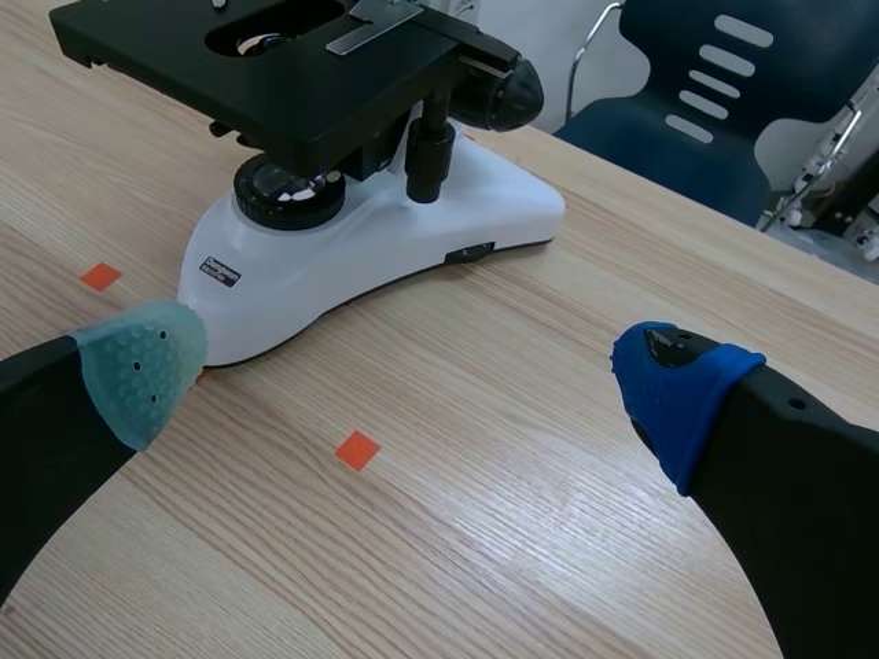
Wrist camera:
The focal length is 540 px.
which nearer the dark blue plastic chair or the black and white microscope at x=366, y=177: the black and white microscope
